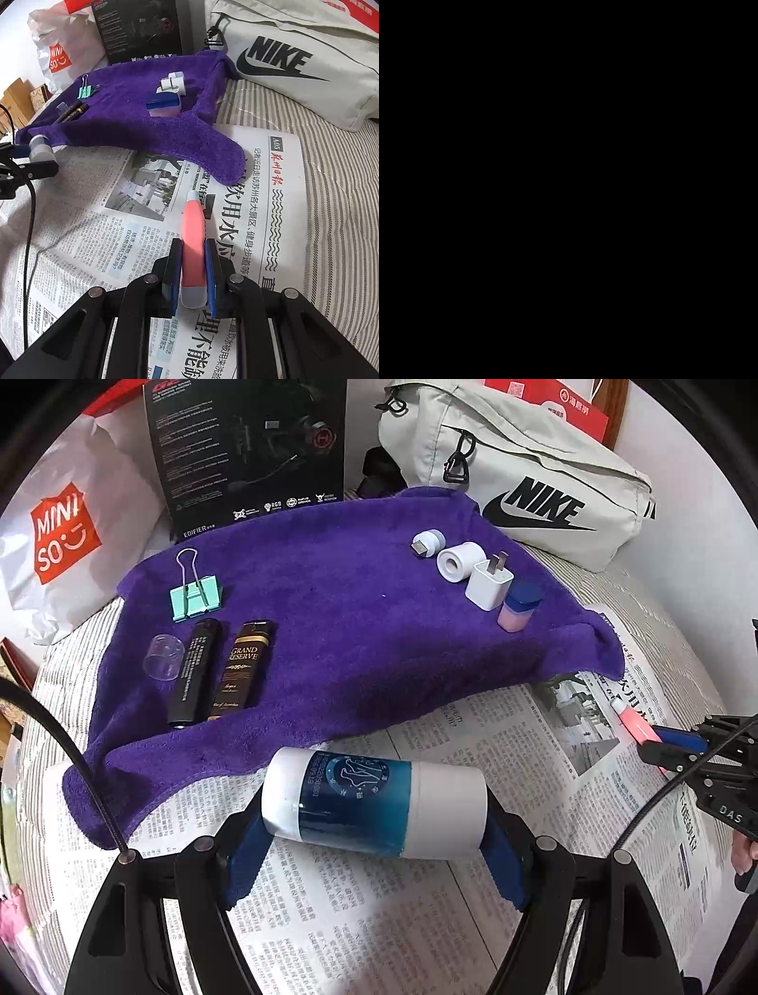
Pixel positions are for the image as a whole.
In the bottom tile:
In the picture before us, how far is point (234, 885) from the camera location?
0.208 feet

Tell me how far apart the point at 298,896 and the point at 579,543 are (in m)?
0.428

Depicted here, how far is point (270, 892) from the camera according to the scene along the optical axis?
0.110 metres

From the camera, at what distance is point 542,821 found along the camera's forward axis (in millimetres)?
131

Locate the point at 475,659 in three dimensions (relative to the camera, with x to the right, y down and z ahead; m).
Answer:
(0.050, -0.024, 0.135)

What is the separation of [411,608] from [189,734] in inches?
6.38

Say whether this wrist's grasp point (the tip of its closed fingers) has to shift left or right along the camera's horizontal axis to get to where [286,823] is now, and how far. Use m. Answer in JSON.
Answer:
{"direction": "left", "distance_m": 0.029}

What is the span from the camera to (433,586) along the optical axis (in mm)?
211

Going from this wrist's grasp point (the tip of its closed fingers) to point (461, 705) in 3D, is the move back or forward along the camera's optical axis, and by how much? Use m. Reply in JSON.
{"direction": "forward", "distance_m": 0.034}

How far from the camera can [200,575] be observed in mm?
208

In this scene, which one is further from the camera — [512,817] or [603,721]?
[603,721]

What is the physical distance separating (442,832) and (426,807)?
0.41 inches

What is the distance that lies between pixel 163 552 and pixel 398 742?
0.870ft

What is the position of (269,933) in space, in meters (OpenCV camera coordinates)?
(-0.049, 0.105, 0.099)

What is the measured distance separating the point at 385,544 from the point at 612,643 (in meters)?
0.213

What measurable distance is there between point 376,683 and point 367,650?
0.057m

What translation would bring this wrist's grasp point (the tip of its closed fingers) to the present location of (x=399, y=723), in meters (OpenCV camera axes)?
(0.014, -0.026, 0.026)

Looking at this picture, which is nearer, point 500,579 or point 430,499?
point 500,579

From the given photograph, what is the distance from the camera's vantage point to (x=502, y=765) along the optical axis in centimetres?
14.7

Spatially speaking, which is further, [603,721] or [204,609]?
[204,609]

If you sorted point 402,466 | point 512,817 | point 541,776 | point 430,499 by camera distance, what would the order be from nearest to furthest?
point 512,817
point 541,776
point 430,499
point 402,466

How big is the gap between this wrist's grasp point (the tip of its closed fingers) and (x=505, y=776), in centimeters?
7.3

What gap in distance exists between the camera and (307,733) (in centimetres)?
13.0

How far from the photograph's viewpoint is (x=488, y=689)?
16.4 cm

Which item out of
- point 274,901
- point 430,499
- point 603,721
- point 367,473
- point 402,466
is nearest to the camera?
point 274,901

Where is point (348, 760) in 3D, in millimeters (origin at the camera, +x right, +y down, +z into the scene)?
(-9, 18, 97)

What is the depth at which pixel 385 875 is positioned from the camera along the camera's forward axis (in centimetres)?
11.8
